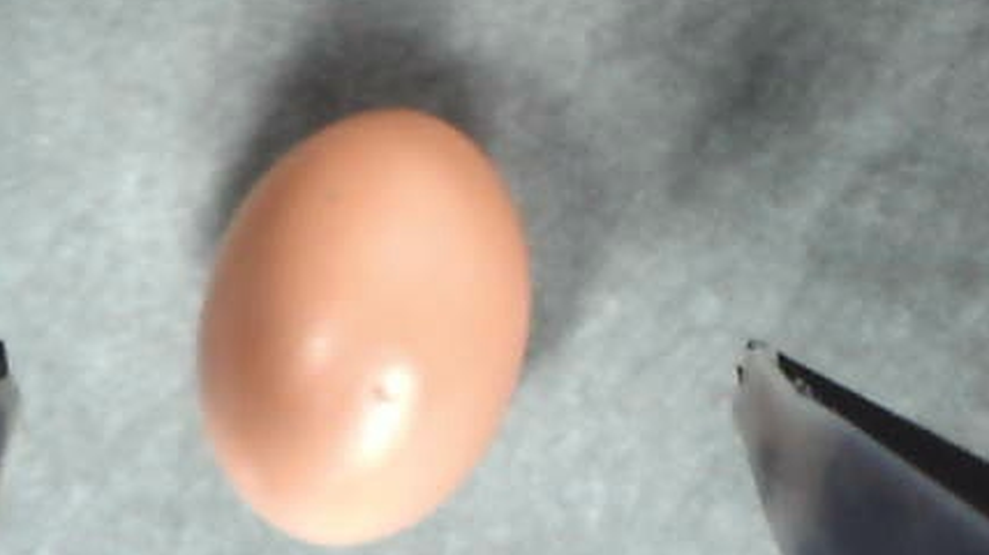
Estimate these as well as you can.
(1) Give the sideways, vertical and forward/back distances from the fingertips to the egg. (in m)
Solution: Left: 0.001 m; up: 0.013 m; back: 0.002 m.
